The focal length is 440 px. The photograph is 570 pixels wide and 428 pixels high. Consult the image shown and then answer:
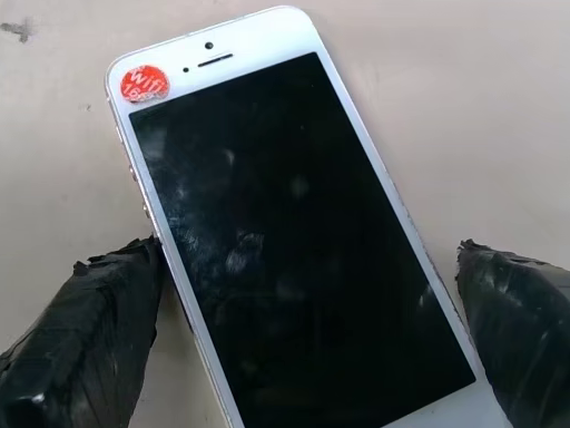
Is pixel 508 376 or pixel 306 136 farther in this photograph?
pixel 306 136

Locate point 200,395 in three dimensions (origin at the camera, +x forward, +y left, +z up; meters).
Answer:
(0.095, 0.019, -0.040)

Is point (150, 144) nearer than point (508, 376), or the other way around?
point (508, 376)

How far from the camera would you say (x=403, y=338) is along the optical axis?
0.10 m

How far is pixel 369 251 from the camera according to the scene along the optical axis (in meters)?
0.10

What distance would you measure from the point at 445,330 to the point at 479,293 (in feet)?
0.05

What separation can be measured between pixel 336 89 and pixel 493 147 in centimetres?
4.5

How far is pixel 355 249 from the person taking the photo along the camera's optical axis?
4.02 inches

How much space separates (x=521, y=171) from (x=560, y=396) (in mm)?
70

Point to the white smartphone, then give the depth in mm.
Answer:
[296,261], 100 mm

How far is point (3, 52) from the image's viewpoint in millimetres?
116

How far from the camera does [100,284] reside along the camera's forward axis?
0.07 m

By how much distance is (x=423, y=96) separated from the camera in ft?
0.40

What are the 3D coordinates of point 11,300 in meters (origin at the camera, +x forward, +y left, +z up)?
(0.100, 0.064, -0.020)

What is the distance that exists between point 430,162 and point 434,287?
35 mm

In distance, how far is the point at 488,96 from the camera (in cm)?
12.5

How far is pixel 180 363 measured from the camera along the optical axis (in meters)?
0.10

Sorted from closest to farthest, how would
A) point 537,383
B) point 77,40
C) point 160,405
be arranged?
point 537,383 < point 160,405 < point 77,40
